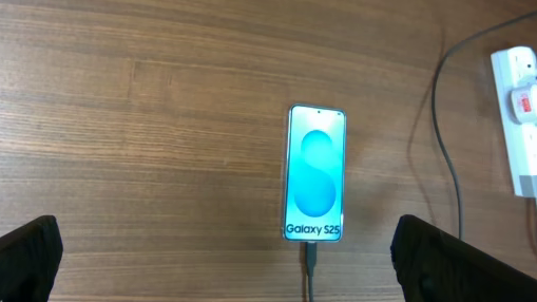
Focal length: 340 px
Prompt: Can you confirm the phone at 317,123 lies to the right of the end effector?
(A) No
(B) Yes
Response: B

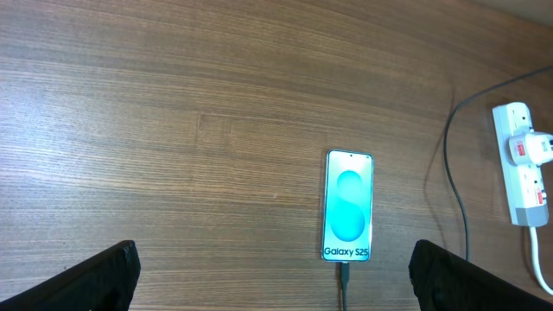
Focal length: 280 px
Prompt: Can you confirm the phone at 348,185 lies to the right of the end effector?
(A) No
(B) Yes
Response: B

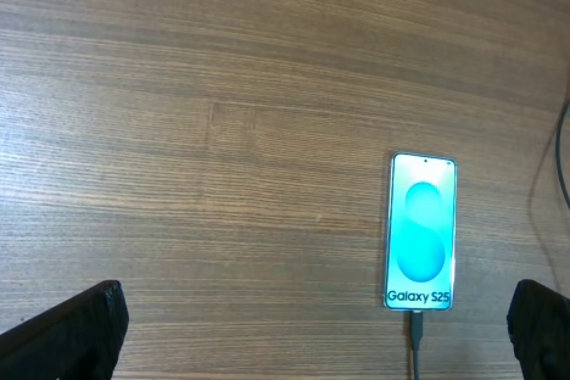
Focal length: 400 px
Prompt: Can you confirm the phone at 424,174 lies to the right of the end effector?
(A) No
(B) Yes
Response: B

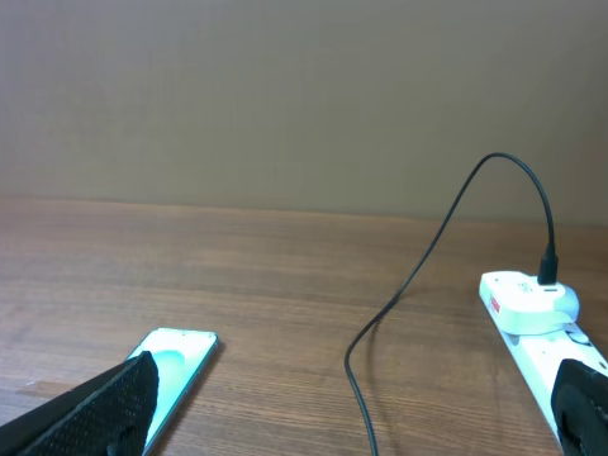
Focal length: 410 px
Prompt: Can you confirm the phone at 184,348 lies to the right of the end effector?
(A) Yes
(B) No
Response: B

